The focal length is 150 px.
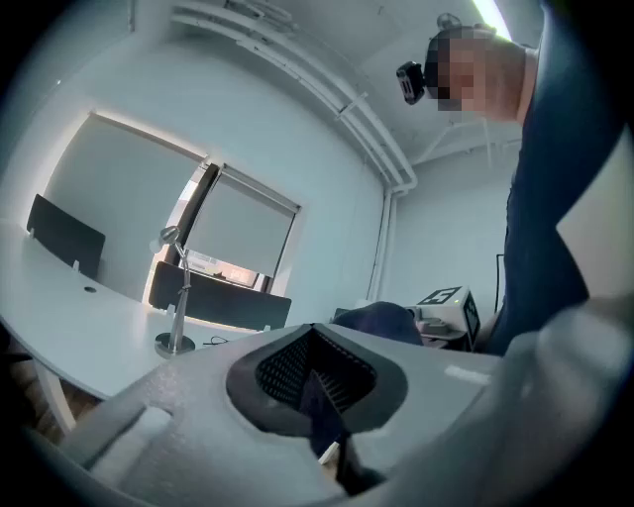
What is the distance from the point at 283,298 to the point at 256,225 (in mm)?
602

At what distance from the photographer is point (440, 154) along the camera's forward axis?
65.10 inches

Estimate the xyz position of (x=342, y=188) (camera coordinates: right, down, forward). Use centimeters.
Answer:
(26.2, -64.0, 143.6)

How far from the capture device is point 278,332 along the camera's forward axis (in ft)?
0.31

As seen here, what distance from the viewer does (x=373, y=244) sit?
1740 mm

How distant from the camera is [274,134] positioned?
3.371 ft

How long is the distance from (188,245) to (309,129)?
146.9 cm

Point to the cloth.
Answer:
(381, 320)

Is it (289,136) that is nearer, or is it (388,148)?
(289,136)

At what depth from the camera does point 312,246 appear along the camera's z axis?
1177 millimetres

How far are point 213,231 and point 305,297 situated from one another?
831 millimetres

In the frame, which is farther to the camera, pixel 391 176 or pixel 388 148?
pixel 391 176

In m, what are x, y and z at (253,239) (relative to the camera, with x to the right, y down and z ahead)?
(-0.485, -0.097, 1.093)

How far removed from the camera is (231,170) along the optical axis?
0.95 metres

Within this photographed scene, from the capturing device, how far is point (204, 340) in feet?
2.04

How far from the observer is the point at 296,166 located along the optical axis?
113.6cm

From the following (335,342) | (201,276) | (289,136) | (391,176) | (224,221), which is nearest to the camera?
(335,342)

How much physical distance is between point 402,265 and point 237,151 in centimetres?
203.7
